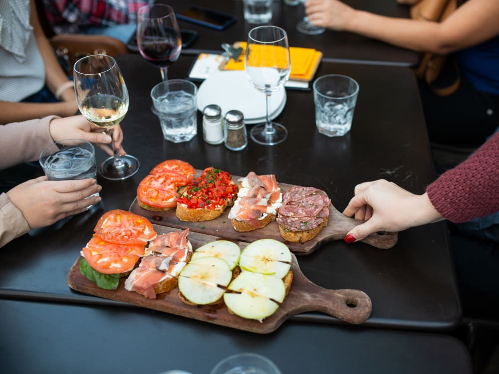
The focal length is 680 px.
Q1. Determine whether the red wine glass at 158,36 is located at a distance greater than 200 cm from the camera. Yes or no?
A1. No.

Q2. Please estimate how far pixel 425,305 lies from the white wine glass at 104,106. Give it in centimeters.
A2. Roughly 56.6 cm.

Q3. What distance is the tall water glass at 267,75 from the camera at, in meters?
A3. Roughly 1.102 m.

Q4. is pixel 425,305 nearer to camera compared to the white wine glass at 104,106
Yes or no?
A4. Yes.

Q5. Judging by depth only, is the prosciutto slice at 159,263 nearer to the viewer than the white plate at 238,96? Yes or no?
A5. Yes.

